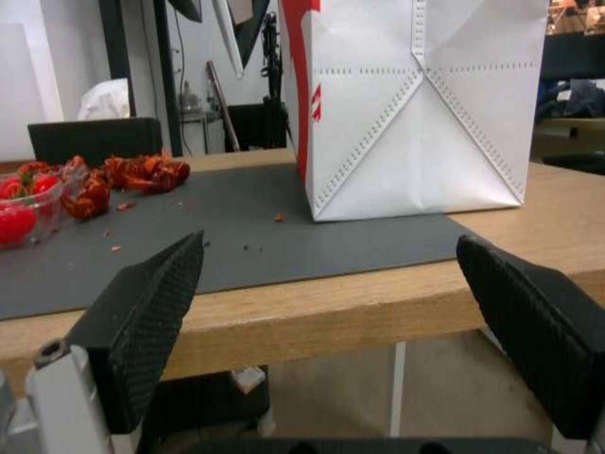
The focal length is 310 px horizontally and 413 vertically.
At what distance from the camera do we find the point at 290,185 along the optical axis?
0.42 meters

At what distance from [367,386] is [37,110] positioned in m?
1.23

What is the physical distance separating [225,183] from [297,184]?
0.373 ft

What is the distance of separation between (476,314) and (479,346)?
4.707ft

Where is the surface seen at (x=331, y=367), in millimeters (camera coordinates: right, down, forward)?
(127, 458, 1325)

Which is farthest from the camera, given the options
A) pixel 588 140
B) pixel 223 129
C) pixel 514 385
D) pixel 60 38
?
pixel 223 129

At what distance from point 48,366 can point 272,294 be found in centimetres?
12.7

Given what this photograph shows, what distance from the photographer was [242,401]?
1115 mm

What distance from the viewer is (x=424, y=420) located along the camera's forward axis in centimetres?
107.7

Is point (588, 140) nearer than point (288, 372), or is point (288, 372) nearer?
point (588, 140)

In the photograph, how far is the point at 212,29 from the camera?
101.42 inches

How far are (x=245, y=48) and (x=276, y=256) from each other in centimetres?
129.4

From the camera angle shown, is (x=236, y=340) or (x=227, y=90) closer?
(x=236, y=340)

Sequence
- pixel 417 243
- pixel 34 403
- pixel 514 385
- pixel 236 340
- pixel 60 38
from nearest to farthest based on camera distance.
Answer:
pixel 34 403, pixel 236 340, pixel 417 243, pixel 60 38, pixel 514 385

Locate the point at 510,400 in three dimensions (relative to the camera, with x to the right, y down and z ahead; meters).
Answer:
(0.784, 0.487, 1.131)

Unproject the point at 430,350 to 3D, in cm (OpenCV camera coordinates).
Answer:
(58.0, 41.7, 137.4)

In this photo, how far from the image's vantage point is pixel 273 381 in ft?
4.16

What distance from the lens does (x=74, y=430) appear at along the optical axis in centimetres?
6.2

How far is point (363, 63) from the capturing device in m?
0.25

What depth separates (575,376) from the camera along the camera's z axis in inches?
2.72

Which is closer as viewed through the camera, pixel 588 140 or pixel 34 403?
pixel 34 403

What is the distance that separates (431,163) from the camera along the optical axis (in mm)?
271

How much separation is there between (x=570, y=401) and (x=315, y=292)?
0.413 feet
